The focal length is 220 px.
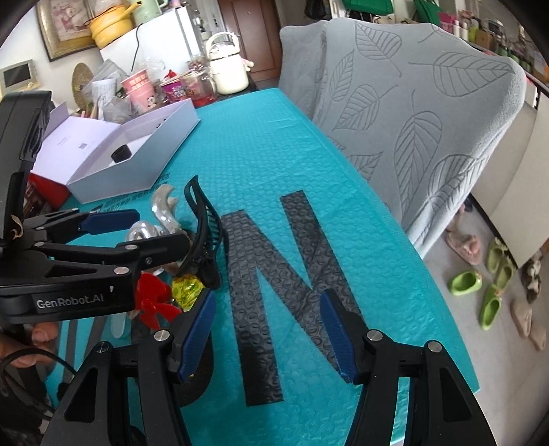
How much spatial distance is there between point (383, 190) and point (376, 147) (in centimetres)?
7.6

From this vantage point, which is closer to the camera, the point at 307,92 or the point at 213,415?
the point at 213,415

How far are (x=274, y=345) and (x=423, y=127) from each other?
13.00 inches

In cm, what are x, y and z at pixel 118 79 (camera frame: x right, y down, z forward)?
(-52.0, -50.0, 47.3)

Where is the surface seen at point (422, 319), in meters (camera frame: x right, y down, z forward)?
(0.095, 0.060, 0.105)

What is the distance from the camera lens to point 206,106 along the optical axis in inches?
17.84

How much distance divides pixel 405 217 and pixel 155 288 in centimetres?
33.7

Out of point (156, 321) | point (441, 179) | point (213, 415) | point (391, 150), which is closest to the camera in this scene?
point (213, 415)

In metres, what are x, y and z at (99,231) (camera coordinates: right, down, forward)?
(-0.151, 0.005, 0.143)

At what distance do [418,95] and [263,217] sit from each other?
30.1 cm

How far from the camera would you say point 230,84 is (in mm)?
505

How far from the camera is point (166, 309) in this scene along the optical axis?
135 millimetres

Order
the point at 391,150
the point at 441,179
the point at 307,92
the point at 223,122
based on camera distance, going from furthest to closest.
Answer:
the point at 307,92 → the point at 223,122 → the point at 391,150 → the point at 441,179

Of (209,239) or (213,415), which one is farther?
(209,239)

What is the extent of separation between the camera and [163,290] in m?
0.137

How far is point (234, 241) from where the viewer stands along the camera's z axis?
0.191m

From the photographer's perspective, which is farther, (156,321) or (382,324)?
(156,321)

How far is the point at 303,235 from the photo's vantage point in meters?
0.179

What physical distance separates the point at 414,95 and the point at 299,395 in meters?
0.391

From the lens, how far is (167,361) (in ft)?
0.194

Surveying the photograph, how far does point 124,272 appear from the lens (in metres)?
0.073

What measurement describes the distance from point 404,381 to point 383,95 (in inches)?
15.63

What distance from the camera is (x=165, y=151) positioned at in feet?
1.009
